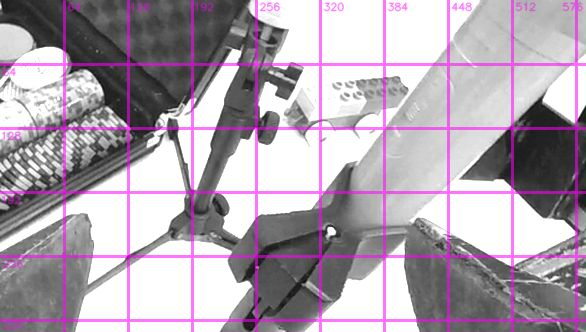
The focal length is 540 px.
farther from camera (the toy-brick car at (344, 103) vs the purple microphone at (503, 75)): The toy-brick car.
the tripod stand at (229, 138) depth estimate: 336 mm.
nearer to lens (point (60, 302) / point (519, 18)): Point (60, 302).
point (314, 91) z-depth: 531 mm.
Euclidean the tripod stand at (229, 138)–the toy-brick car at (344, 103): 226 mm.
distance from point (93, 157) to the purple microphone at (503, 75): 332 mm.
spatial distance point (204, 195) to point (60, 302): 262 mm.
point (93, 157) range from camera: 415 mm.
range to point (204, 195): 384 mm.
